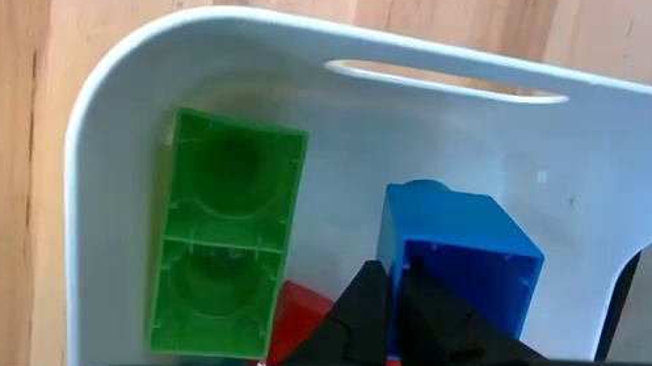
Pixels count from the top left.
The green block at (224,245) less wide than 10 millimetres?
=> nope
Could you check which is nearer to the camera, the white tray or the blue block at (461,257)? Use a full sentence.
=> From the camera's viewpoint, the closer of the white tray and the blue block at (461,257) is the white tray.
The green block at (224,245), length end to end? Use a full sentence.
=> Taking its longest dimension, the green block at (224,245) measures about 60 millimetres.
